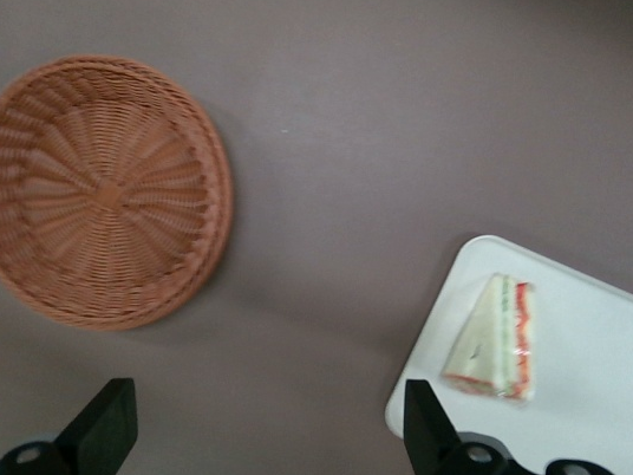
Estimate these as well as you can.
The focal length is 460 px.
(1) Give a pixel on a cream tray, and its distance along the optical axis in centimetres.
Solution: (606, 434), 56.0cm
(2) Find the reddish-brown wicker basket. Give the pixel, then the depth in centimetres.
Solution: (98, 192), 52.5cm
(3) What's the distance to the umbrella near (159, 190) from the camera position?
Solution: not visible
(4) Looking at this photo, what's the depth of the sandwich?
Solution: roughly 48.1cm
